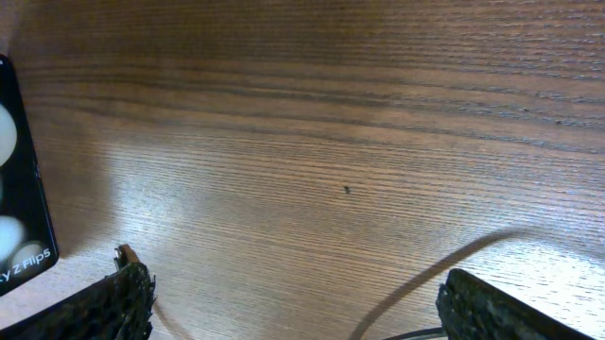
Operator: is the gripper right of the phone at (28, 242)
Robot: Yes
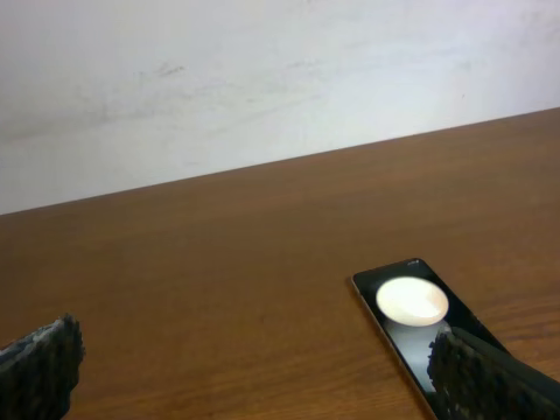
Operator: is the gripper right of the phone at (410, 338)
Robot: No
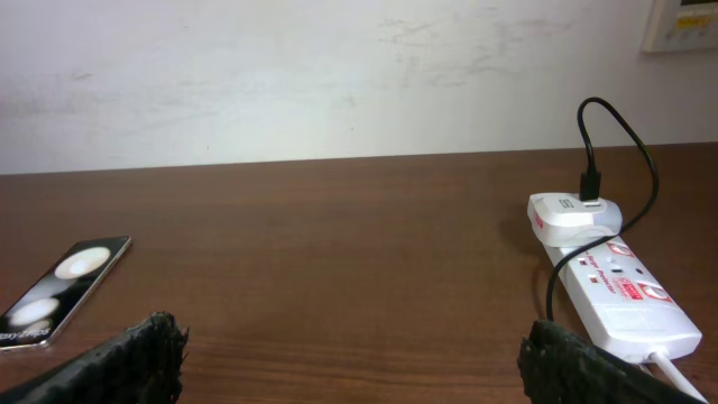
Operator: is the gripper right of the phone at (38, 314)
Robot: Yes
